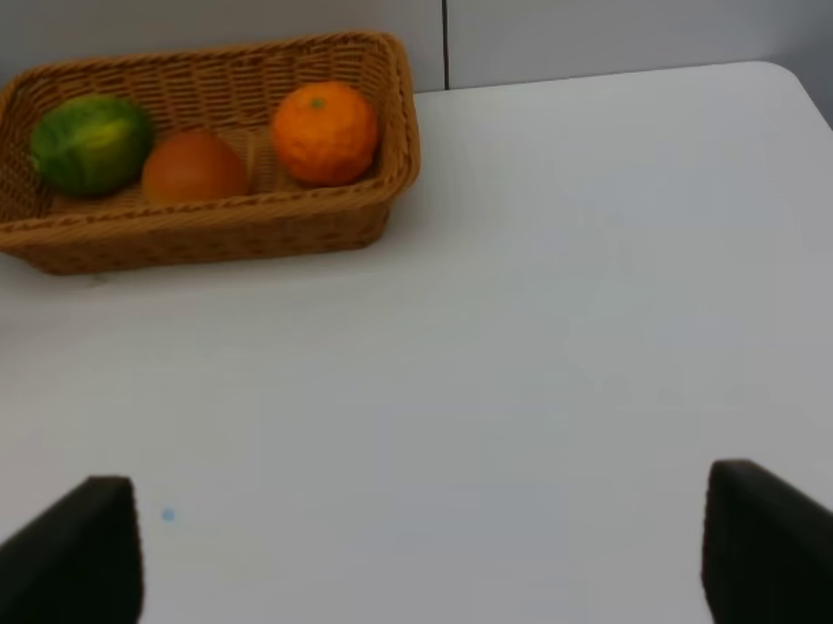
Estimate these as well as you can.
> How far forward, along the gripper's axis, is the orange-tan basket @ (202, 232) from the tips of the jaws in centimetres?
40.7
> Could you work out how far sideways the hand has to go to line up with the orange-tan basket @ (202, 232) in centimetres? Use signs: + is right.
-12.4
